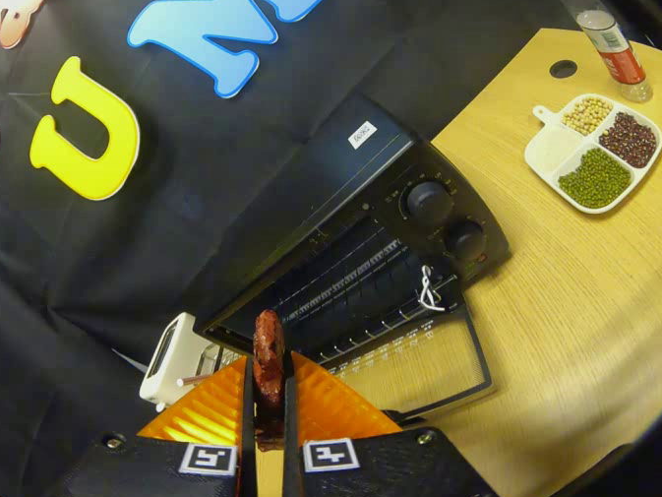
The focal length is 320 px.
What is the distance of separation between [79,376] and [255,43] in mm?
1290

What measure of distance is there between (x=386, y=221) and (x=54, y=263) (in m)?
0.903

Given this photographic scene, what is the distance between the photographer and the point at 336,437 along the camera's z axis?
0.080m

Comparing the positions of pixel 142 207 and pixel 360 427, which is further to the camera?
pixel 142 207

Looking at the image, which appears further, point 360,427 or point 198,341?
point 198,341

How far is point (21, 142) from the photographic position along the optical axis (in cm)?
44.7

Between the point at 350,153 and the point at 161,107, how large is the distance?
1.412 ft

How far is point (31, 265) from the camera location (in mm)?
637

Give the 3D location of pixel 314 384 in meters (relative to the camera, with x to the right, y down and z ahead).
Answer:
(-0.004, 0.059, 0.113)

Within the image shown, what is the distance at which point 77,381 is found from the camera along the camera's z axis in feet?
2.622

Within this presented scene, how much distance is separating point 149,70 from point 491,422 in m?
0.742

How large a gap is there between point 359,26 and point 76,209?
0.757 metres

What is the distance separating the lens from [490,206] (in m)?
0.347

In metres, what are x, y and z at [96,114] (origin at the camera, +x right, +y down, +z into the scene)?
(-0.456, -0.304, 0.453)

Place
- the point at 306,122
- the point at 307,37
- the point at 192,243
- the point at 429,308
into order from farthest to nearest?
the point at 192,243 > the point at 306,122 > the point at 307,37 > the point at 429,308

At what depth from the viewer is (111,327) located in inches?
30.73

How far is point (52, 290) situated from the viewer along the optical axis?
69.0 cm

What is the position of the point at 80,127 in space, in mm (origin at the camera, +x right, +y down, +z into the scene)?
(-514, -286, 464)

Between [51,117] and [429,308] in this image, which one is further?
[51,117]

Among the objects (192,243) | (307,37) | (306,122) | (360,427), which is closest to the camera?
(360,427)

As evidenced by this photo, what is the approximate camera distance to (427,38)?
0.411 meters

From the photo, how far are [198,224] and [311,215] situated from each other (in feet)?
1.476

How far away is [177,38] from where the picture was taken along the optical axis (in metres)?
0.395
